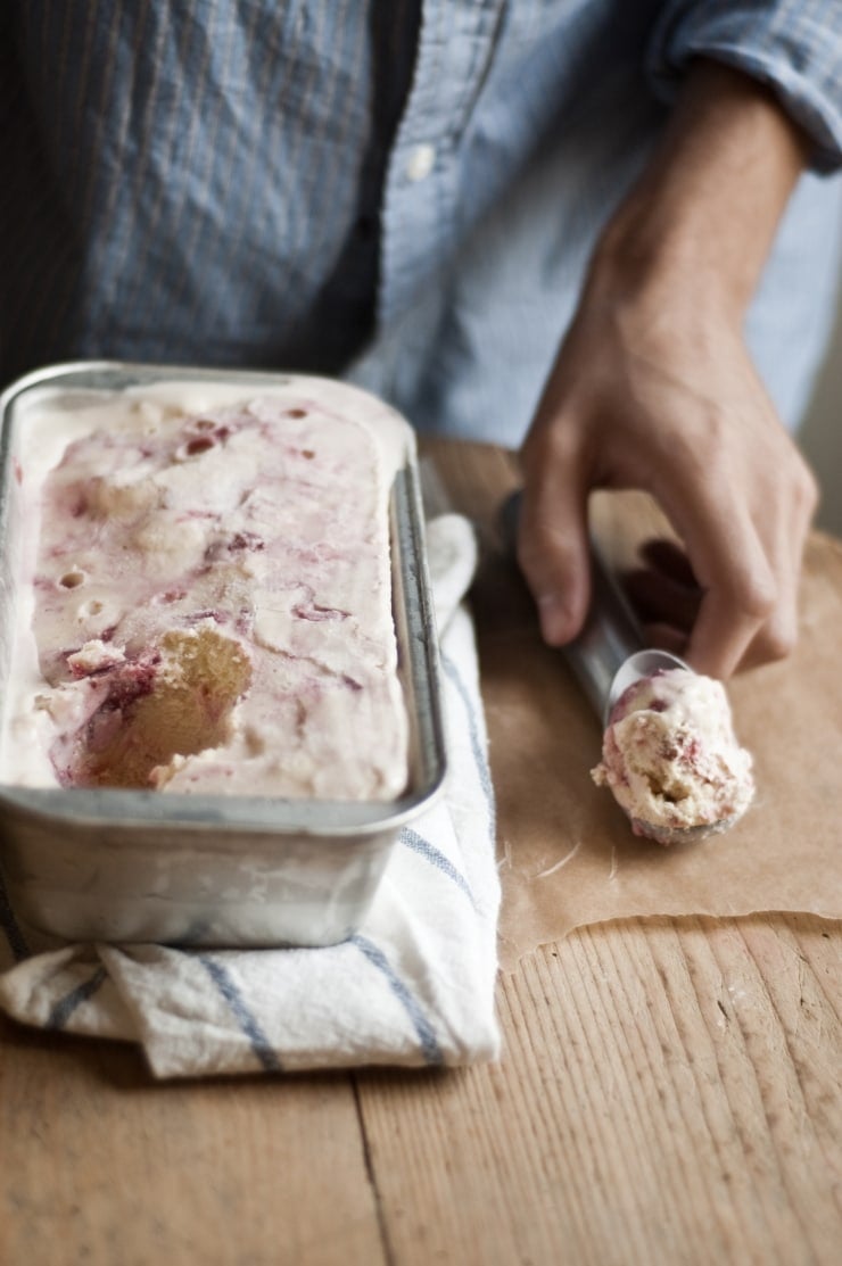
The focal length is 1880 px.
estimated width of the scoop of ice cream seen at 675,756	4.9 centimetres.
